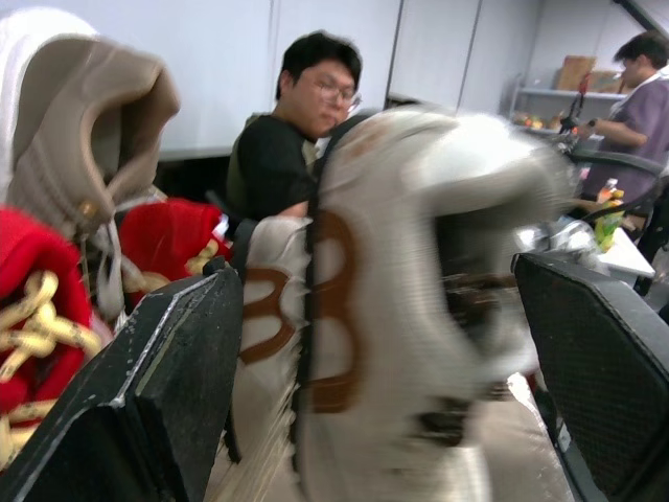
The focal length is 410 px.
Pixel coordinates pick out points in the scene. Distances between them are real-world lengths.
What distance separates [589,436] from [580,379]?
0.01 metres

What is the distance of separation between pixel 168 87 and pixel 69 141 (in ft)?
0.22

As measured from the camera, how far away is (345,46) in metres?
0.94

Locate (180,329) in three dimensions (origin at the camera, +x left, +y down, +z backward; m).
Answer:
(0.026, 0.014, -0.069)

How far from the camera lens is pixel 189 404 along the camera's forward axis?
0.07 metres

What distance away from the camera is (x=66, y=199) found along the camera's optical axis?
0.21m

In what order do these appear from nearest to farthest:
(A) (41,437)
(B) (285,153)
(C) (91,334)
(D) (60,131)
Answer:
(A) (41,437) → (C) (91,334) → (D) (60,131) → (B) (285,153)

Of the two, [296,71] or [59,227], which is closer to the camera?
[59,227]

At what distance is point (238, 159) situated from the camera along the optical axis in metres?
0.92

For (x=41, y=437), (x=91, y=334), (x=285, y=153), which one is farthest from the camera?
(x=285, y=153)

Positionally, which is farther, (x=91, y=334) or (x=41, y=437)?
(x=91, y=334)

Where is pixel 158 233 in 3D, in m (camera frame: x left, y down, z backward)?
(0.106, -0.008, -0.246)

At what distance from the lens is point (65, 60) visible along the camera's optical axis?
23.3 cm

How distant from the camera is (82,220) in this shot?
0.22 metres

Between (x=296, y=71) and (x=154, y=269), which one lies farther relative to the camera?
(x=296, y=71)

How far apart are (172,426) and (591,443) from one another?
74 mm

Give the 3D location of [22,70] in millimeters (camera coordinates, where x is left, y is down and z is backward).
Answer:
(174, -97, -226)

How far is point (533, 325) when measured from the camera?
9.8cm

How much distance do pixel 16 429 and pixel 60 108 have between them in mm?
163

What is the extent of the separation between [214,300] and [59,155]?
0.18 m

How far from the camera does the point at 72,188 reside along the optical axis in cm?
21.3

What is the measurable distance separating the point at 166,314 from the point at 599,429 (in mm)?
79

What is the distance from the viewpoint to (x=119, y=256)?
0.769 feet
